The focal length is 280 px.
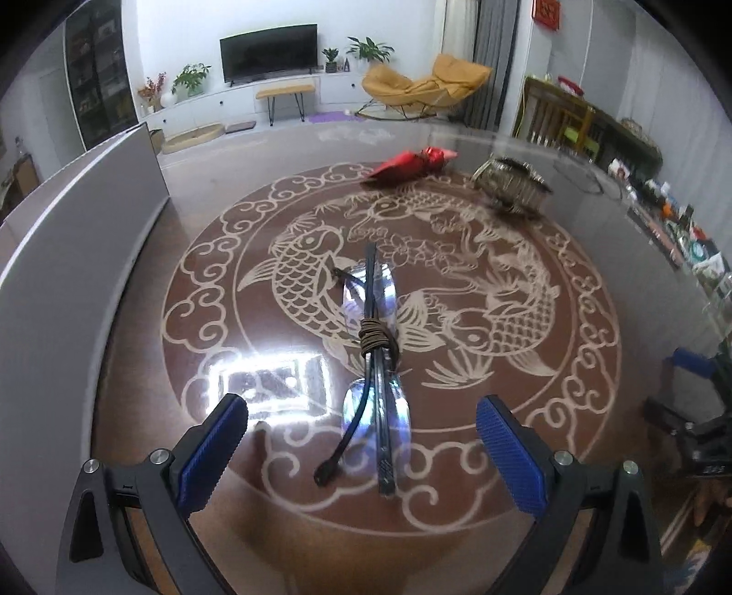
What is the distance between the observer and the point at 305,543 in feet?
0.320

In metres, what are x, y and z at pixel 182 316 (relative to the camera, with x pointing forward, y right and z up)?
(0.168, -0.122, 0.002)

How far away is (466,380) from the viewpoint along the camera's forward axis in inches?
5.82

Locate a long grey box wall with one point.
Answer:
(69,256)

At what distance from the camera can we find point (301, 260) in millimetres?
198

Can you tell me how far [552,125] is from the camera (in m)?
1.385

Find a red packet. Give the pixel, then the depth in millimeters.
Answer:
(412, 165), 262 millimeters

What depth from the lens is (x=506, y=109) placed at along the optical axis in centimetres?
169.9

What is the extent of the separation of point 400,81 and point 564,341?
2.266m

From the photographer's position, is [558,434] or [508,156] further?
[508,156]

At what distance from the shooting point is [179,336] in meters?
0.159

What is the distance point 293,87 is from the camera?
184.2cm

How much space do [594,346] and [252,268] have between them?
26.5 centimetres

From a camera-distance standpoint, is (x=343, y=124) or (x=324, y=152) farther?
(x=343, y=124)

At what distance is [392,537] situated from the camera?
0.330 feet

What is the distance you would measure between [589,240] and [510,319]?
20.2 cm

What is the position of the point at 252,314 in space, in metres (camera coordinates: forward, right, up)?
(0.170, -0.068, 0.003)

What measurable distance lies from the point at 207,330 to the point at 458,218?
0.224 metres

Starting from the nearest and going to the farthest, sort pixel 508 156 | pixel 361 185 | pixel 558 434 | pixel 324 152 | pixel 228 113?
1. pixel 558 434
2. pixel 361 185
3. pixel 324 152
4. pixel 508 156
5. pixel 228 113
